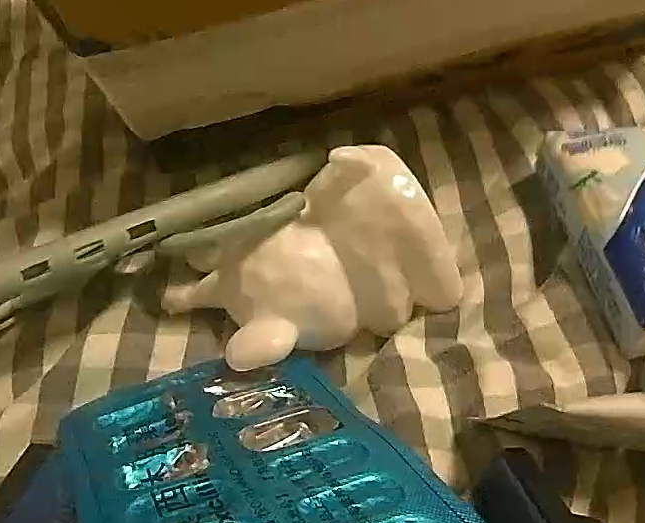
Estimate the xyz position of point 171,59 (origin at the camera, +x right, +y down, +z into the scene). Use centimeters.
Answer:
(-4.5, -6.2, 17.6)

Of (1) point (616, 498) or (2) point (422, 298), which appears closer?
(1) point (616, 498)

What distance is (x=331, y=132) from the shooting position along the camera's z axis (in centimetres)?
21.4

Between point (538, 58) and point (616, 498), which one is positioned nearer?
point (616, 498)

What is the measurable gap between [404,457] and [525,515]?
0.032m

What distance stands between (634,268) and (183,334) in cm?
12.1

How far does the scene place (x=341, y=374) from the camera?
15.7 cm

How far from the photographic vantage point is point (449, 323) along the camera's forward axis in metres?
0.163

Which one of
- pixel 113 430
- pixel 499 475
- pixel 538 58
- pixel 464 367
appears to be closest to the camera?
pixel 499 475

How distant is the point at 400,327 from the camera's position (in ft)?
0.537

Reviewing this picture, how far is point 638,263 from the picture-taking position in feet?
0.475

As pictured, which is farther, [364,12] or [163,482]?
[364,12]

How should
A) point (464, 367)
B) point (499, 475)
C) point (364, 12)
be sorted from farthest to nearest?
point (364, 12), point (464, 367), point (499, 475)

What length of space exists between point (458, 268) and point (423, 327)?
19 millimetres

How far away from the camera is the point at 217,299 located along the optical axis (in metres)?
0.165

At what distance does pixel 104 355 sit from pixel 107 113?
0.118 m

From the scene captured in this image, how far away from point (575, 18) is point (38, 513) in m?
0.215

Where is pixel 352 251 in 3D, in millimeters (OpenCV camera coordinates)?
(8, -3, 157)

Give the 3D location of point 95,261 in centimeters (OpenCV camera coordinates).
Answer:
(-6.1, 0.0, 15.7)

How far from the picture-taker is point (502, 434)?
0.413 feet

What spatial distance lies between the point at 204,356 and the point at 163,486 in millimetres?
52

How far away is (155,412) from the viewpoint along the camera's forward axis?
133mm

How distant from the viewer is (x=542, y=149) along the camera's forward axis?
18.1cm
